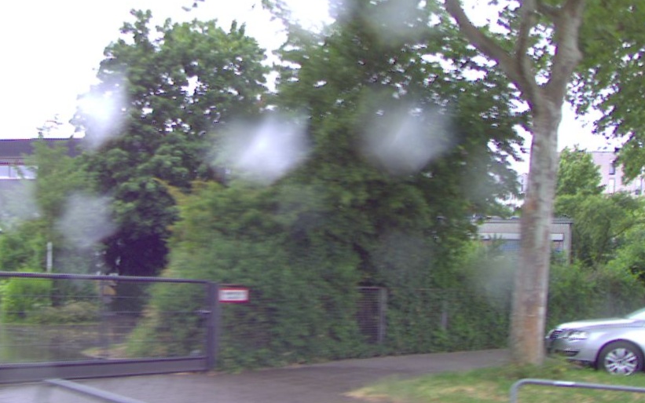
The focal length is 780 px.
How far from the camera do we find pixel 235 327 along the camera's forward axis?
40.1ft

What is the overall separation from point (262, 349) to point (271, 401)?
11.4 ft

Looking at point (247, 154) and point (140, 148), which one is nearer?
point (247, 154)

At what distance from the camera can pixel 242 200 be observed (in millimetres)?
13391

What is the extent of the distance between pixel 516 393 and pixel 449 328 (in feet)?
22.2

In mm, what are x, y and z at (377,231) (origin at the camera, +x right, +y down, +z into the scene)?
(1017, 583, 15865)

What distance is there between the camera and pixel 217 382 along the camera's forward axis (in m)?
10.2

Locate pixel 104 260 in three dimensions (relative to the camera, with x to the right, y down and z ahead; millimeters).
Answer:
(-9381, 2380, 32797)

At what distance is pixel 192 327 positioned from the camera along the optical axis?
41.0 feet

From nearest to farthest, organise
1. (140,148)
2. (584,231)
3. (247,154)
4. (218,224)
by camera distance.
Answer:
(218,224) → (247,154) → (140,148) → (584,231)

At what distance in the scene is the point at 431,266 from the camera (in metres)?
16.2

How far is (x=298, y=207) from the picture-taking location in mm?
13364

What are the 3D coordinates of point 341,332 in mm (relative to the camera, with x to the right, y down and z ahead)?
(327, 2242, 14124)

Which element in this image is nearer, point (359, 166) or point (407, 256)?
point (359, 166)

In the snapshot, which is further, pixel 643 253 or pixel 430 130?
pixel 643 253

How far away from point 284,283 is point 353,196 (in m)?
2.30

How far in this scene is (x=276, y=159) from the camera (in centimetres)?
1447

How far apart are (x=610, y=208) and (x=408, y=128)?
26418mm

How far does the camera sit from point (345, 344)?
557 inches

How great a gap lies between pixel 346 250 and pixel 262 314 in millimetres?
2614

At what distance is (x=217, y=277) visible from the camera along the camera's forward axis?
12322 millimetres

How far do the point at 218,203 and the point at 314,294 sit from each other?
7.32ft

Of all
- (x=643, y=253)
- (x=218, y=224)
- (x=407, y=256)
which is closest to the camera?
(x=218, y=224)
